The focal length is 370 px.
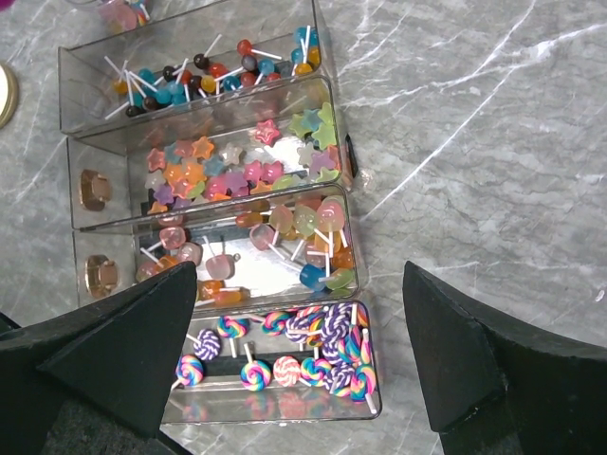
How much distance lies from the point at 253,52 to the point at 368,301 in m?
0.244

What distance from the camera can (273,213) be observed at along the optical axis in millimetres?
308

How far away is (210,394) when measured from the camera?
0.335 m

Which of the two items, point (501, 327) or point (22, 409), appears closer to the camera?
point (22, 409)

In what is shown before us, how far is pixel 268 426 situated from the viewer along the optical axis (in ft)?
1.045

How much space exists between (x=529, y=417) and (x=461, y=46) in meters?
0.303

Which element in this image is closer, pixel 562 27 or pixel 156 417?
pixel 156 417

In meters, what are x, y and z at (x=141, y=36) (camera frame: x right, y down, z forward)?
(-0.172, -0.193, 0.376)

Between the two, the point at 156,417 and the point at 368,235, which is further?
the point at 368,235

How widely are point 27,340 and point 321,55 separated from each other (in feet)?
0.848

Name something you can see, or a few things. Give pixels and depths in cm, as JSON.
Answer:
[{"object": "four-compartment box", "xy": [77, 85], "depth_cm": 33.0}]

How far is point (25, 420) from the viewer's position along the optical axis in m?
0.064

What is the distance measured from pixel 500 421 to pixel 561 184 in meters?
0.258

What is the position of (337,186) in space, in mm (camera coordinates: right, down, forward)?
(18, -27, 259)

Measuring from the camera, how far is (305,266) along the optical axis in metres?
0.305

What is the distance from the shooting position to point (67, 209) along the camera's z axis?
0.390m

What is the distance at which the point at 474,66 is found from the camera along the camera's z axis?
0.292m

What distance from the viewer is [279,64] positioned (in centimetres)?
33.6
